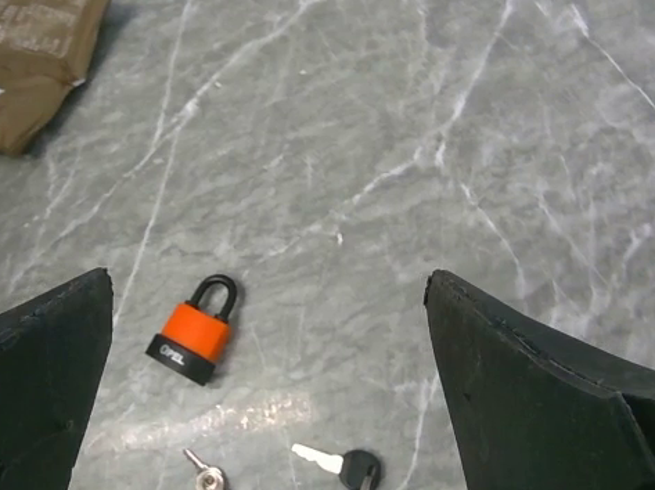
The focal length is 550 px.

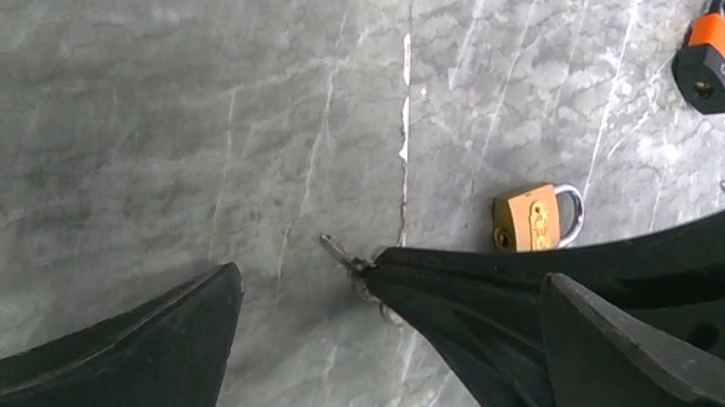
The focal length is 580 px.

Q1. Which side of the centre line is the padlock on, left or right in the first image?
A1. left

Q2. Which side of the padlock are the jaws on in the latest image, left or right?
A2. left

